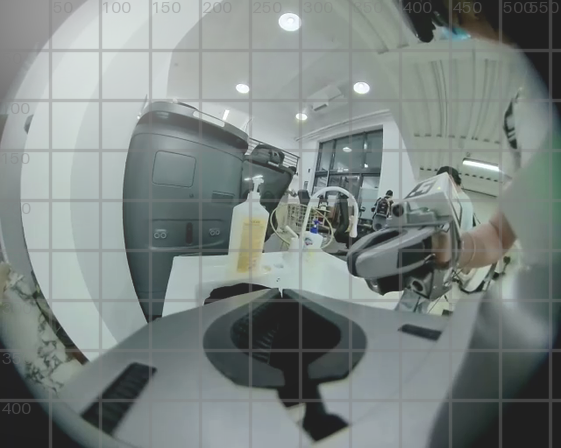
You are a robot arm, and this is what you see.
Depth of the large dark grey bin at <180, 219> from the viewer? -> about 44.9 cm
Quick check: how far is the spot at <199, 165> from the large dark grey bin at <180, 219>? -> about 22.8 cm
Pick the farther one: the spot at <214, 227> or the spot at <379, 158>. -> the spot at <379, 158>
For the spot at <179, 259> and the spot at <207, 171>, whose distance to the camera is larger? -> the spot at <207, 171>
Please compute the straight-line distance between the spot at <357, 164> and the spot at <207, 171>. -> about 568.7 cm
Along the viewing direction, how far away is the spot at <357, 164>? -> about 458.7 cm
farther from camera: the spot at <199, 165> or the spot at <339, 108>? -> the spot at <339, 108>
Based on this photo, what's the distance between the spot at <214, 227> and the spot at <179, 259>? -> about 23.2 cm
